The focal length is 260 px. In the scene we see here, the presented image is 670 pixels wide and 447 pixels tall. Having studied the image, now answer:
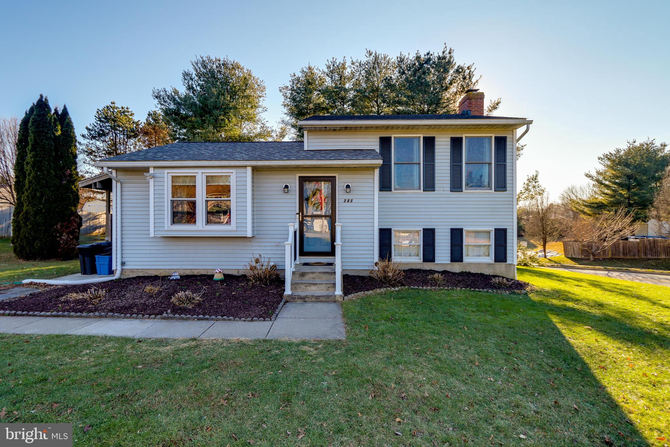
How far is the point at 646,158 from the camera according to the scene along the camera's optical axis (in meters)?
19.8

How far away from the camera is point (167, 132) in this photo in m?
20.3

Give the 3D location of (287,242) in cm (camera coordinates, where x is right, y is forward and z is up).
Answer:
(-107, 595, -43)

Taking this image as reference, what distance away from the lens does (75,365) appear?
10.3 ft

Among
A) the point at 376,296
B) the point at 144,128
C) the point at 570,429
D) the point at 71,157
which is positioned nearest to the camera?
the point at 570,429

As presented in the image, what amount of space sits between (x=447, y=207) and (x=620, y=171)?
22.2 metres

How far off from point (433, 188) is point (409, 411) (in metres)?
6.73

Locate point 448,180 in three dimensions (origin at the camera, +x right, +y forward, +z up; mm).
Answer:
(3488, 8109, 1315)

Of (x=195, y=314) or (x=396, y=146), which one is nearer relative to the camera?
(x=195, y=314)

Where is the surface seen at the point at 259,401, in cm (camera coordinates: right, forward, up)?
(-72, 253, -170)

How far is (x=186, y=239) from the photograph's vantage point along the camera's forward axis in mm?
7414

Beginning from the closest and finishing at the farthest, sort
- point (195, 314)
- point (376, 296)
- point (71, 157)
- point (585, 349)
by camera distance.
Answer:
point (585, 349), point (195, 314), point (376, 296), point (71, 157)

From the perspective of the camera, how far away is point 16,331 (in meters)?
4.20

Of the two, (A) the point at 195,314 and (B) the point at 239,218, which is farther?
(B) the point at 239,218

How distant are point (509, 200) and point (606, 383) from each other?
20.2 feet

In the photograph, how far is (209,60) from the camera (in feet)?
61.6

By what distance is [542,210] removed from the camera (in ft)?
62.5

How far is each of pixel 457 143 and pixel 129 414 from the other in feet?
29.6

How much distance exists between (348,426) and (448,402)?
105cm

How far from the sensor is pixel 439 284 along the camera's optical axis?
695 cm

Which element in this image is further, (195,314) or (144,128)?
(144,128)

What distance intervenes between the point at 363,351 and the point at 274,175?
5.37 metres

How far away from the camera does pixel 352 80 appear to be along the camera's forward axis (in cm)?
1853
